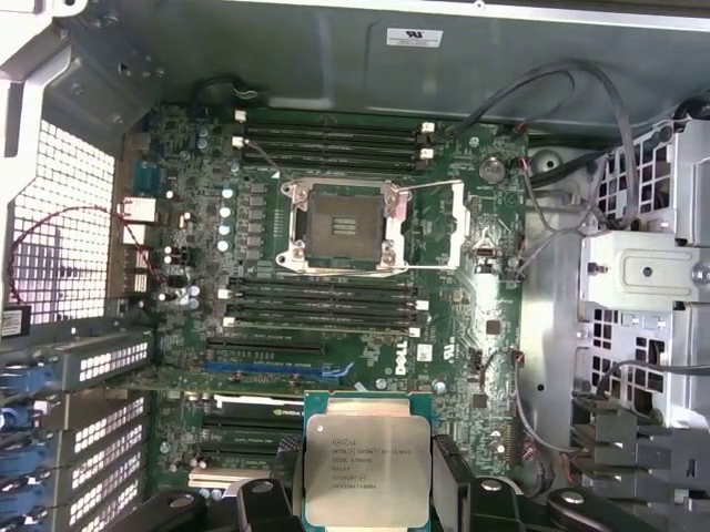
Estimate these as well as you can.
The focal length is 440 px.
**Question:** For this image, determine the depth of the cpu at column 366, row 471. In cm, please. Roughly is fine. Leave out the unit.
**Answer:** 14

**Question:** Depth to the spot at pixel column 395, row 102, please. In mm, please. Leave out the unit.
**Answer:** 328

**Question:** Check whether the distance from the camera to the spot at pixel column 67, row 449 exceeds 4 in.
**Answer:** yes

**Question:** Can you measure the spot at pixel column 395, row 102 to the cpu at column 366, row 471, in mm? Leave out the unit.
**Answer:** 267

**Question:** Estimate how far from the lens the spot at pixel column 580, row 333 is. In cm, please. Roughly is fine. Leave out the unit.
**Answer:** 36

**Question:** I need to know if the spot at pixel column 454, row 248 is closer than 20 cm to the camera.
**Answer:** no

